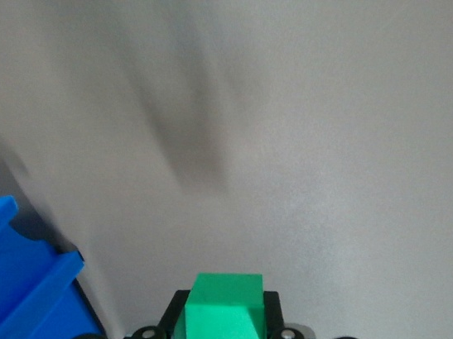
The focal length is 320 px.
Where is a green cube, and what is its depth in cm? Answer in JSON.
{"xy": [224, 306], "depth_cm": 13.5}
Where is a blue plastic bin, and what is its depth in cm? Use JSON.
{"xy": [33, 309], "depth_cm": 22.1}
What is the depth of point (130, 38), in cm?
21.8
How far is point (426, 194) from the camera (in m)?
0.264
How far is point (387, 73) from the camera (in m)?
0.224
